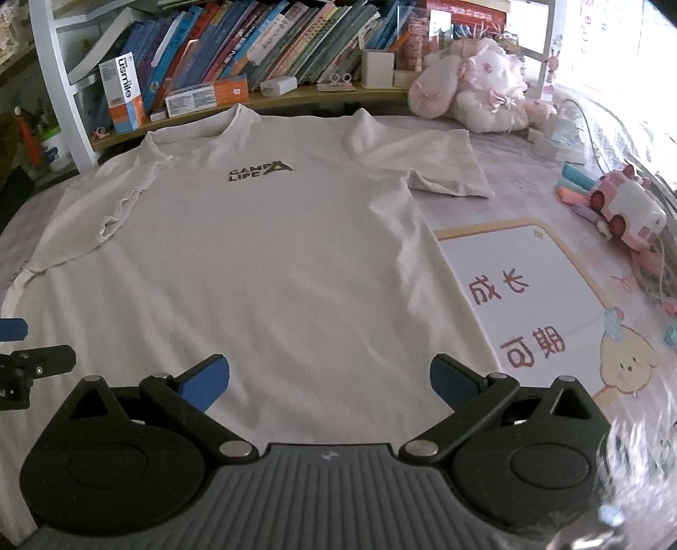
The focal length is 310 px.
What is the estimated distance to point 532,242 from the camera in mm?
280

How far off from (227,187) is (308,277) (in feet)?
0.573

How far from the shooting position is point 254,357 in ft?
0.675

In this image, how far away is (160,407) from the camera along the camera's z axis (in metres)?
0.069

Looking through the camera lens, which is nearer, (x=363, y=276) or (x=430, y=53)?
(x=363, y=276)

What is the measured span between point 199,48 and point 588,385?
70.3 centimetres

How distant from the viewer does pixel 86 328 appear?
0.719 feet

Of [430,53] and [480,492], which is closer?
[480,492]

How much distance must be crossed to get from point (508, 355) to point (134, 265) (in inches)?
13.21

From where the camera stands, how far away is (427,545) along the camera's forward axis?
0.106 feet

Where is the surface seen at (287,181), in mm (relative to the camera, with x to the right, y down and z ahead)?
(-45, -114, 345)

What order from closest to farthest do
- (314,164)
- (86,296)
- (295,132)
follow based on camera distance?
(86,296) → (314,164) → (295,132)

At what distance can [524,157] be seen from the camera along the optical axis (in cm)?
41.4

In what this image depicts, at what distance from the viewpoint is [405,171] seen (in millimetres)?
323

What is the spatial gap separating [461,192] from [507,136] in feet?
0.917

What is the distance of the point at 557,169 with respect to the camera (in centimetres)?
39.8

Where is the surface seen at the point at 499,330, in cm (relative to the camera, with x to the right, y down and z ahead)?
(13.3, 3.8, 21.7)

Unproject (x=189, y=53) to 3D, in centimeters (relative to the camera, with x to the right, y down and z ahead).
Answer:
(-24.5, -40.7, 41.3)

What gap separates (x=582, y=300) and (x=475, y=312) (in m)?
0.135

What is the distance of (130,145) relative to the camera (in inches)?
19.05

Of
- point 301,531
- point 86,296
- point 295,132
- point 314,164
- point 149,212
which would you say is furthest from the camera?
point 295,132

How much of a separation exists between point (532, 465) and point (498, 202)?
0.349 metres

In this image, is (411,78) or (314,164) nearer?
(314,164)
